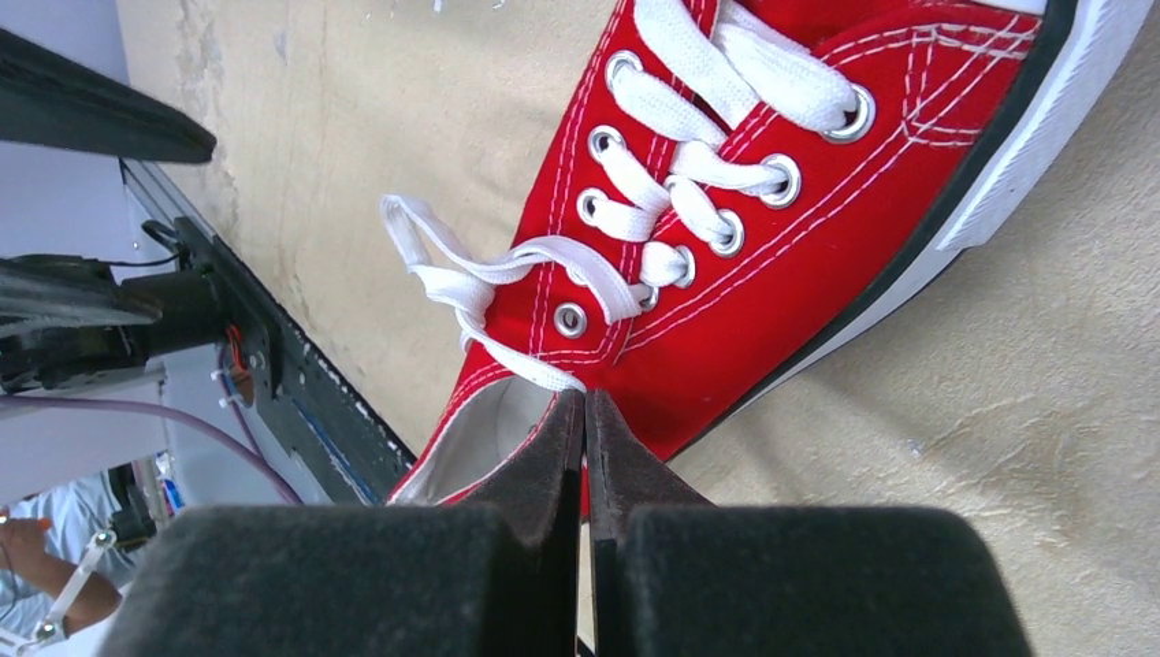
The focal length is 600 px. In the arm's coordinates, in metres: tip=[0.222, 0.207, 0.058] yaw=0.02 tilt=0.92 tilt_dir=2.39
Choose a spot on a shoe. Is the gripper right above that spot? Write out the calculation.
Shoe: pixel (807, 143)
Where the gripper would land: (697, 351)
Gap right in the picture ≈ 0.048 m
Gap up in the picture ≈ 0.061 m
Picture right, in the arm's axes = (cos(yaw), sin(yaw)) = (cos(0.02), sin(0.02)) = (1.000, 0.020)
Picture up, in the arm's axes = (-sin(yaw), cos(yaw)) = (-0.020, 1.000)
Move = gap right × picture right + gap up × picture up = 0.048 × (1.000, 0.020) + 0.061 × (-0.020, 1.000) = (0.047, 0.062) m
Target = tip + move = (0.222, 0.207) + (0.047, 0.062) = (0.269, 0.269) m
Distance to move = √(0.047² + 0.062²) = 0.078 m
Lined up (within 0.02 m)? 0.078 ≥ 0.02, so no
